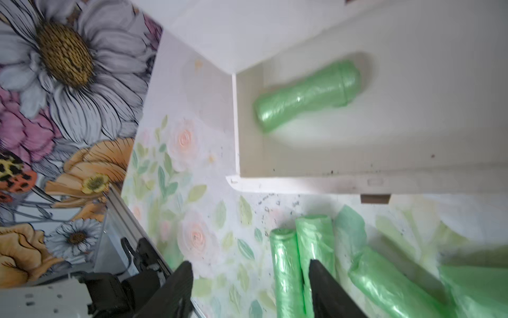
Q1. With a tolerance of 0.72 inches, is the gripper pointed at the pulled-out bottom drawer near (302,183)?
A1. No.

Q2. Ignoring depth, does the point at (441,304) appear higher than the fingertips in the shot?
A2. No.

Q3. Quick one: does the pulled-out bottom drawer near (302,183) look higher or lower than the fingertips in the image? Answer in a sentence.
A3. The pulled-out bottom drawer near (302,183) is higher in the image.

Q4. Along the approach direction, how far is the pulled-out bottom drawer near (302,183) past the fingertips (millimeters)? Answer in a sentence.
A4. The forward distance from the fingertips along the gripper's pointing direction to the pulled-out bottom drawer near (302,183) is 67 millimeters.

